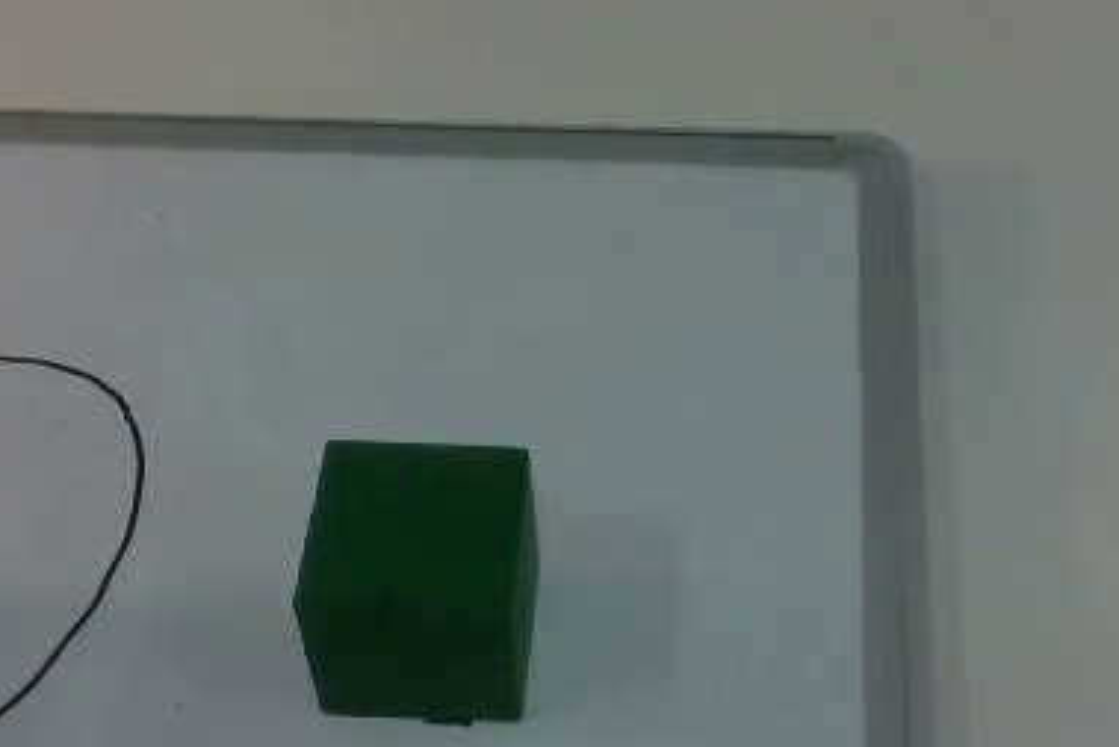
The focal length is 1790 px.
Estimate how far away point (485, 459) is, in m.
0.426
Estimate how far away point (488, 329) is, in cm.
52.6
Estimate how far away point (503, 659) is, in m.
0.414
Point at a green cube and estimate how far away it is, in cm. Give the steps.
Position in the image: (414, 594)
Opposite edges: (406, 716), (424, 447)
Size in pixels = √((424 - 406)² + (716 - 447)²) = 270 px
Physical size ≈ 6.5 cm
Depth = focal length × physical size / size in pixels = 1790 × 6.5 / 270 = 43.1 cm
